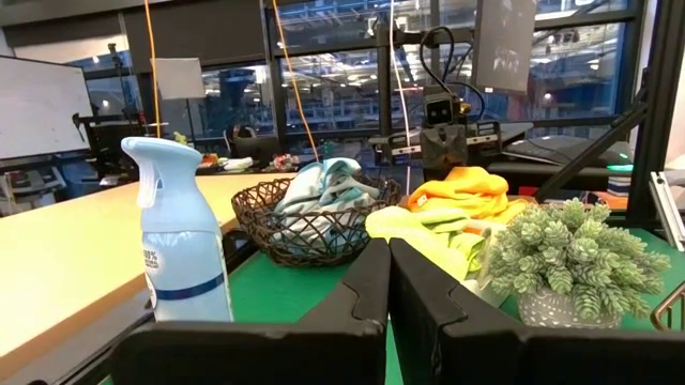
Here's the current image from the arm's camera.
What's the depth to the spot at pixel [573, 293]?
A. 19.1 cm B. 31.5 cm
B. 31.5 cm

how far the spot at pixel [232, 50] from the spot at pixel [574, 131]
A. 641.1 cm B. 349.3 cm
B. 349.3 cm

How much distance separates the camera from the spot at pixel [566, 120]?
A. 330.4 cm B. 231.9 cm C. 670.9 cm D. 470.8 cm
A. 330.4 cm

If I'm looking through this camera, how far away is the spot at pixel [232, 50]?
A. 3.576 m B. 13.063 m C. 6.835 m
A. 3.576 m

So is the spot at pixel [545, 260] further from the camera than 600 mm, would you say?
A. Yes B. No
B. No

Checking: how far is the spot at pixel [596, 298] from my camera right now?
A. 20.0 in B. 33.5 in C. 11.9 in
C. 11.9 in

